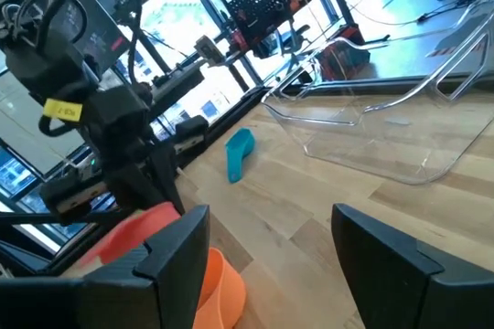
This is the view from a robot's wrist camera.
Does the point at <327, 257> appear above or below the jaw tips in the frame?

The point at <327, 257> appears below the jaw tips in the frame.

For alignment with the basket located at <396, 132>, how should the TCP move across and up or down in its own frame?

Aligning the claw with the basket located at <396, 132> in gripper coordinates takes 18.4 centimeters to the right and 3.9 centimeters down.

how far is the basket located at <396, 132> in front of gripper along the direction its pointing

Measured along the approach axis, the fingertips are short of the basket located at <396, 132> by 27.8 centimeters.

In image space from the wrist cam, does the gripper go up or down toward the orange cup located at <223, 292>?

For pointing at the orange cup located at <223, 292>, the required shift in the wrist image is down.

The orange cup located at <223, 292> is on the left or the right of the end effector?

To bring the tool in line with the orange cup located at <223, 292>, nudge it left.

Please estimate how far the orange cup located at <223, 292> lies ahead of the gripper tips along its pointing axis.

In the pointing direction, the distance still to close between the jaws and the orange cup located at <223, 292> is 12.2 centimeters.

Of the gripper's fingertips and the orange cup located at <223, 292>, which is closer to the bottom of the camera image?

The orange cup located at <223, 292> is closer to the bottom edge than the gripper's fingertips.

